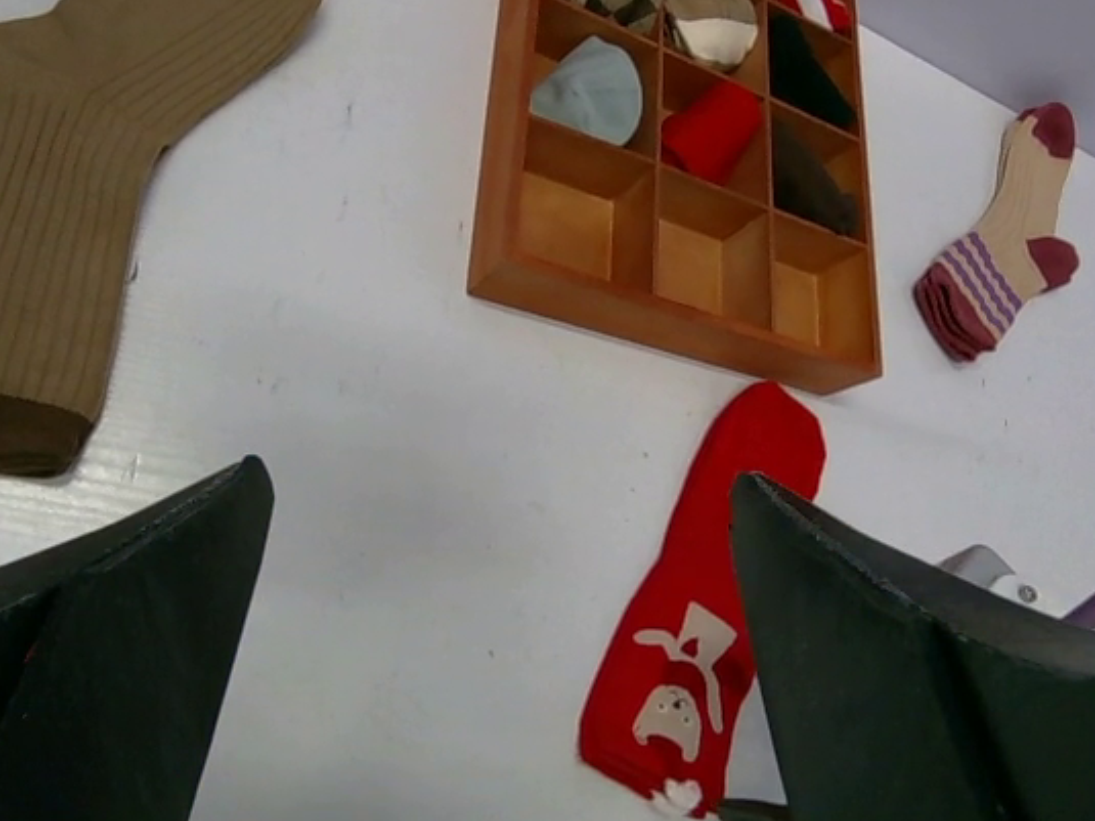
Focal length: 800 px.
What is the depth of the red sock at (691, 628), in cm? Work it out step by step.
True size ~ 24.6 cm
Endpoints: (641, 794), (766, 383)
Size in pixels = sqrt((766 - 641)**2 + (794 - 383)**2) = 430 px
Depth = focal length * true size / size in pixels = 800 * 24.6 / 430 = 45.8 cm
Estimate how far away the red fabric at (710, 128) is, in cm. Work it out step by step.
True size ~ 4.6 cm
Endpoints: (681, 111), (743, 148)
Size in pixels = sqrt((743 - 681)**2 + (148 - 111)**2) = 72 px
Depth = focal length * true size / size in pixels = 800 * 4.6 / 72 = 51.1 cm
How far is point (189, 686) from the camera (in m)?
0.116
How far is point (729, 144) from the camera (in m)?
0.490
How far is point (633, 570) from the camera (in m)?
0.434
